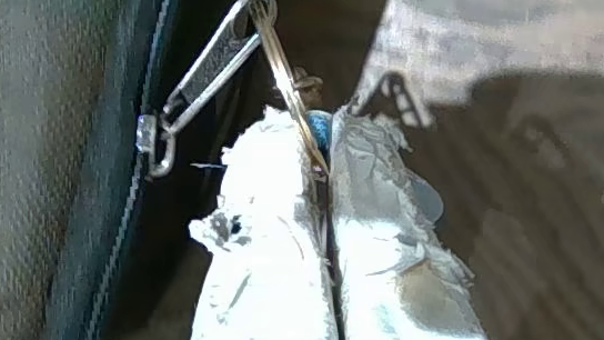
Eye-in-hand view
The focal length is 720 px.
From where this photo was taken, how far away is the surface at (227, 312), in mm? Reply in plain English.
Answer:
The distance from the camera to the surface at (227, 312) is 84 millimeters.
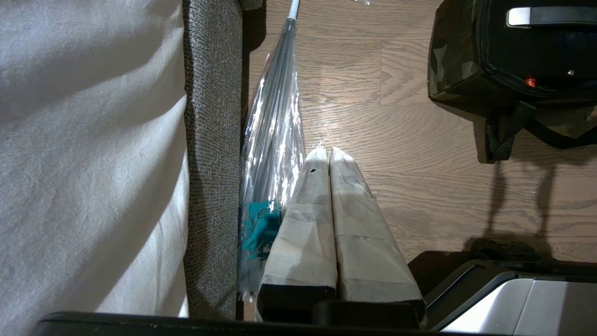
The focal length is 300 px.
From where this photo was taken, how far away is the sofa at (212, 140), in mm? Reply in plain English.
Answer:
The distance from the camera to the sofa at (212, 140) is 343 millimeters.
